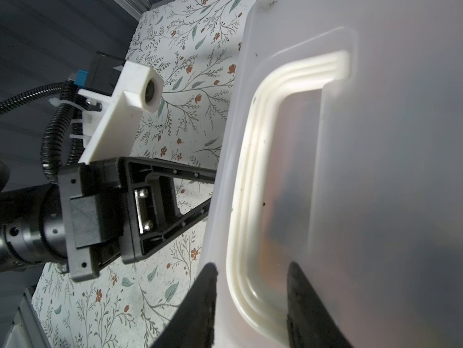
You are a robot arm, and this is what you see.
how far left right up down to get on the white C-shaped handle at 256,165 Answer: 0.4 centimeters to the right; 2.4 centimeters up.
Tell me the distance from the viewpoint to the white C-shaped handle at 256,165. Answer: 12.8 centimeters.
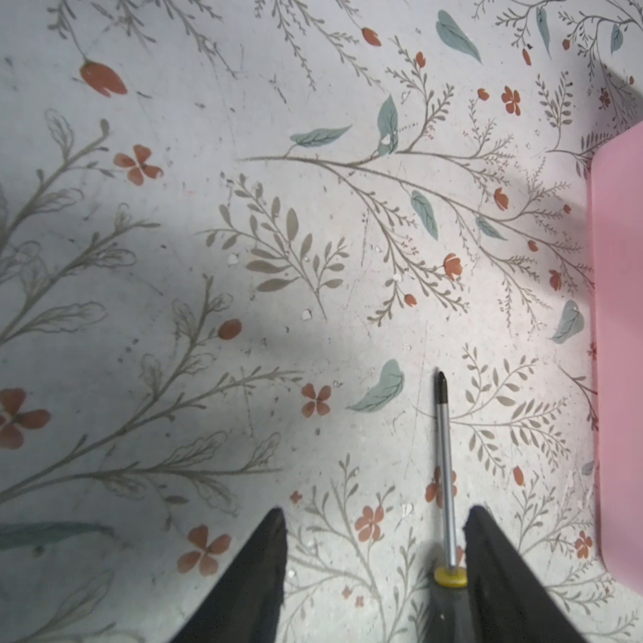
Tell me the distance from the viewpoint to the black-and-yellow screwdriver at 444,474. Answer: 15.4 centimeters.
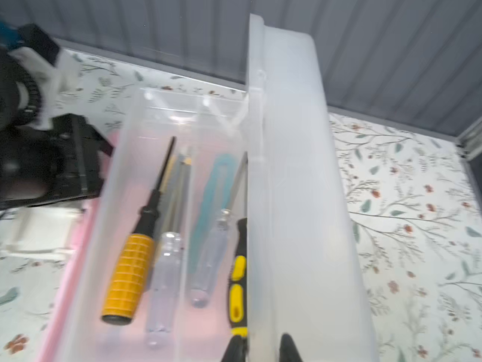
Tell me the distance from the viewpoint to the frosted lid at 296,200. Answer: 14.2 centimeters.
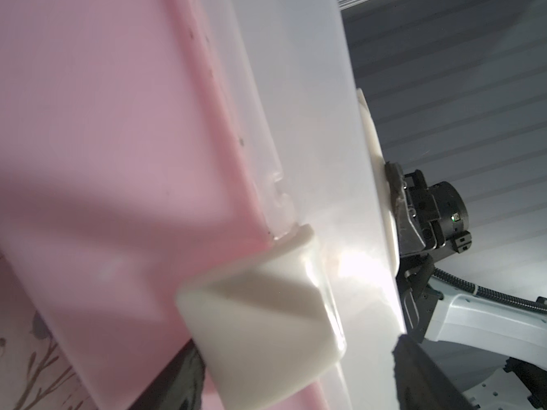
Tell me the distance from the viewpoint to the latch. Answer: 8.7 centimeters.
